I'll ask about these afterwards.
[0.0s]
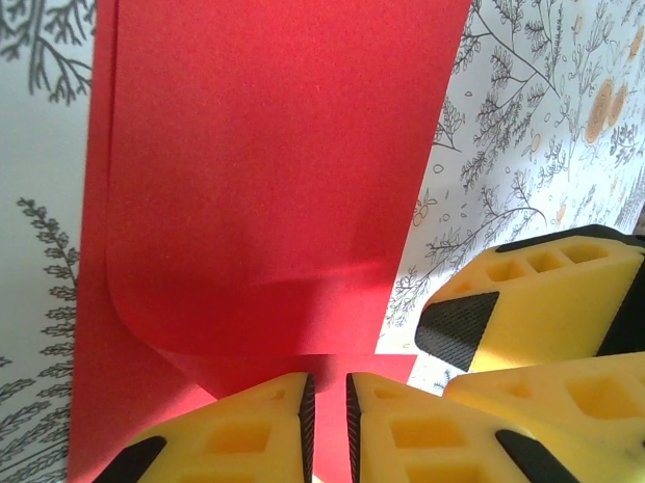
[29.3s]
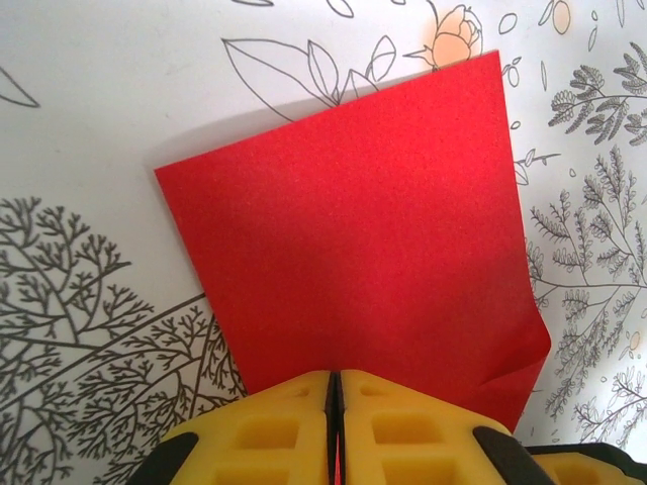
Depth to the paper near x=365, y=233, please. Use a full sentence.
The distance from the camera to the paper near x=365, y=233 is 0.092 m.
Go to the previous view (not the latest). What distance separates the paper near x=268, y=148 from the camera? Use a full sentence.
Along the camera's viewing axis, the paper near x=268, y=148 is 0.088 m out.
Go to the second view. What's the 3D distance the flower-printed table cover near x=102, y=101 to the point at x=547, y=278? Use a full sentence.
The vector from the flower-printed table cover near x=102, y=101 to the point at x=547, y=278 has a length of 0.139 m.
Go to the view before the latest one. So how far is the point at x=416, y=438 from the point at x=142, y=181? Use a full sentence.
The 3D distance between the point at x=416, y=438 and the point at x=142, y=181 comes to 0.067 m.
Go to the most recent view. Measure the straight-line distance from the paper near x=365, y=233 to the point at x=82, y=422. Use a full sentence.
Going straight from the paper near x=365, y=233 to the point at x=82, y=422 covers 0.066 m.
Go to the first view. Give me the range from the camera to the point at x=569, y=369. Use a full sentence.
The range from the camera to the point at x=569, y=369 is 0.085 m.
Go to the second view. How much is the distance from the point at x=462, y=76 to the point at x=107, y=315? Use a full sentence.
The estimated distance from the point at x=107, y=315 to the point at x=462, y=76 is 0.097 m.
